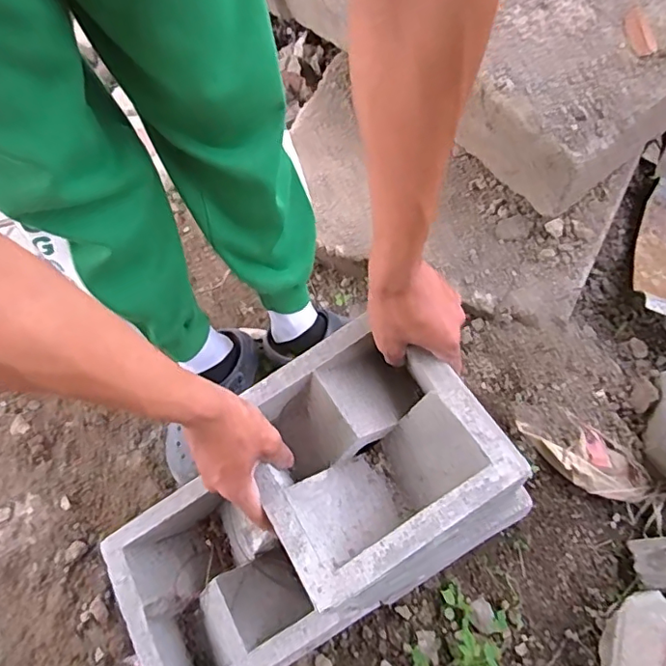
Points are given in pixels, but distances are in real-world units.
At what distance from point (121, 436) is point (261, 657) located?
0.539 m

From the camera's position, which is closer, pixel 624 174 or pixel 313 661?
pixel 313 661

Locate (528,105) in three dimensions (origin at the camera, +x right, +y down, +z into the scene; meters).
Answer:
(0.268, -0.312, 0.752)

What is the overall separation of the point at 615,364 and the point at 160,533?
0.676m

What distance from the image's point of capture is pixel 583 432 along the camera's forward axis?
0.782 m

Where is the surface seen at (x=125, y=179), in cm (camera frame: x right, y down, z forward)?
(-23.7, -17.7, 62.8)

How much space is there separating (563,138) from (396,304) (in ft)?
1.467

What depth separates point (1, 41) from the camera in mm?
452

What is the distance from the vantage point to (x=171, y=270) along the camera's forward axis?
72.4 centimetres

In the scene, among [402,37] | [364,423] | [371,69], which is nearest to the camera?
[402,37]

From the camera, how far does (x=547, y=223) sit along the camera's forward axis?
83.9 cm

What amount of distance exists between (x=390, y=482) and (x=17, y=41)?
502 millimetres

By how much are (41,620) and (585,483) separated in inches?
33.10

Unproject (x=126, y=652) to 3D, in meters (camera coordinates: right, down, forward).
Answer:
(-0.311, 0.483, 0.826)

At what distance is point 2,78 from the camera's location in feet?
1.531

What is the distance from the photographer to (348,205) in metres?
0.949

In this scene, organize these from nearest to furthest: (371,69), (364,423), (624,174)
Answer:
1. (371,69)
2. (364,423)
3. (624,174)

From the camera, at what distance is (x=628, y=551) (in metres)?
0.739

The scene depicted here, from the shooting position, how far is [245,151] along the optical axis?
0.611m

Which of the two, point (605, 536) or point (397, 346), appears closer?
point (397, 346)

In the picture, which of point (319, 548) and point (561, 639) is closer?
point (319, 548)

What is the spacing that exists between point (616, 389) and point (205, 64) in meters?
0.700

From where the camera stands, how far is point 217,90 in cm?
55.4
